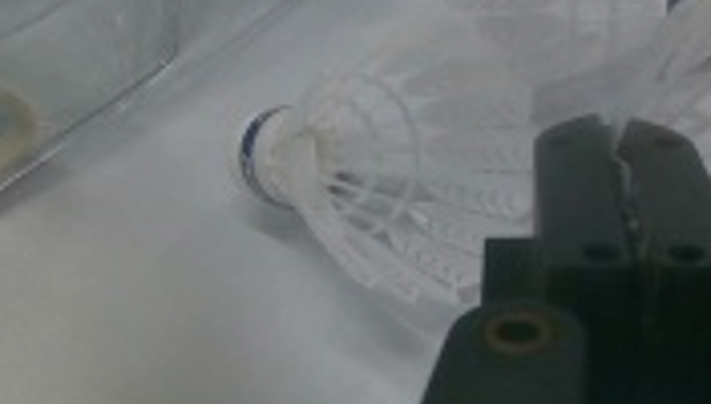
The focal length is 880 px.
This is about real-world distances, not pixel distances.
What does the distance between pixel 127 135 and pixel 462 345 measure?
24.4 cm

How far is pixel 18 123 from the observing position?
29.3cm

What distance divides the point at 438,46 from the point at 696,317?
133mm

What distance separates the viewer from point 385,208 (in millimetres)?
209

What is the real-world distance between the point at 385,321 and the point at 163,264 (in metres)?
0.072

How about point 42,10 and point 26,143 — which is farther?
point 42,10

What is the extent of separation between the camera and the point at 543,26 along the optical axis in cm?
20.0

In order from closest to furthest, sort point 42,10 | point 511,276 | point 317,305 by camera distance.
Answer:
point 511,276
point 317,305
point 42,10

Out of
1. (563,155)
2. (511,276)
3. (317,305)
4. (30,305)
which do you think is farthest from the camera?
(30,305)

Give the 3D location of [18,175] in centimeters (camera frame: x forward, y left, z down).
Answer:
(30.4, 10.4, -0.9)

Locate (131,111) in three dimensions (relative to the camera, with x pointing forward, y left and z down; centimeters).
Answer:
(30.8, 7.2, -3.1)

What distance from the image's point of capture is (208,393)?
0.209m

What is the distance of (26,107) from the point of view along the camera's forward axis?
0.939 feet

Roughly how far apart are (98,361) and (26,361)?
2.2 centimetres

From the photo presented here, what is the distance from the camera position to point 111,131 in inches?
12.01

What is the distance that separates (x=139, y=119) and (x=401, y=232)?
0.423ft

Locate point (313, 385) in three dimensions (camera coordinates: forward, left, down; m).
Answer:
(0.199, 0.008, 0.039)

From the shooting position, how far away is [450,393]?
0.066 meters

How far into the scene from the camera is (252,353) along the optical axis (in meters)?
0.212

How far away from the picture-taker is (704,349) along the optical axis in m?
0.077

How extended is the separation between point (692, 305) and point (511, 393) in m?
0.023
